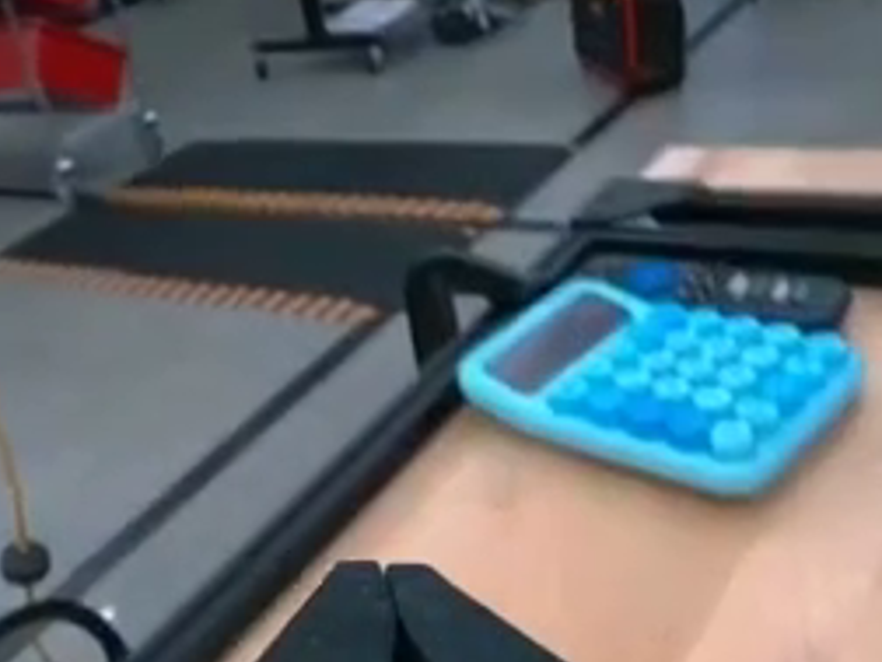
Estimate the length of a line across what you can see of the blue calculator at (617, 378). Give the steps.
Real size ≈ 16.1 cm
Edge pixels: (478, 347), (827, 425)
Size in pixels = sqrt((827 - 478)^2 + (425 - 347)^2) = 358 px
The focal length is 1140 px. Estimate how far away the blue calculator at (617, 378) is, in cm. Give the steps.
Distance from the camera = focal length * real size / size in pixels = 1140 * 16.1 / 358 = 51.3 cm
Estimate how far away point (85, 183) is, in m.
3.90
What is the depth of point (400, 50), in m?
4.44
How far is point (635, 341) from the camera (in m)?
0.53
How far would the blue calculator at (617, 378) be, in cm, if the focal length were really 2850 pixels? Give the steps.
Distance from the camera = focal length * real size / size in pixels = 2850 * 16.1 / 358 = 128.2 cm
